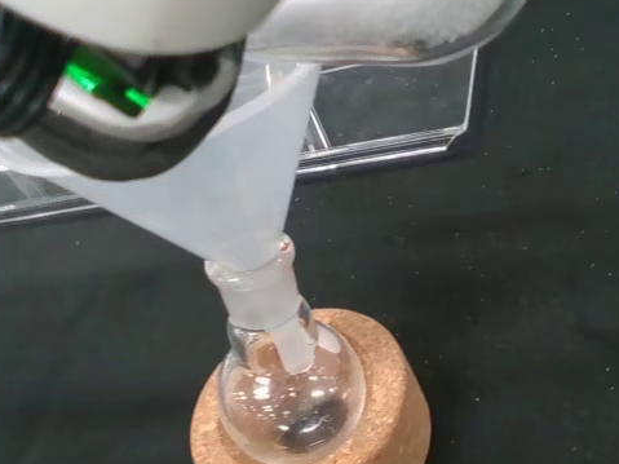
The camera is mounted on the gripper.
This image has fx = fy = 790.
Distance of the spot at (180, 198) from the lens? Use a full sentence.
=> Judging by eye, the spot at (180, 198) is 183 millimetres from the camera.
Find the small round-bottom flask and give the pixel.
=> (291, 392)
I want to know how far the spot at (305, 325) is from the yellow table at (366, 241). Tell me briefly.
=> I don't see any yellow table in this image.
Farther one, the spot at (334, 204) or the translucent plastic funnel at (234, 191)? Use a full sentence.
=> Out of the spot at (334, 204) and the translucent plastic funnel at (234, 191), the one further from the camera is the spot at (334, 204).
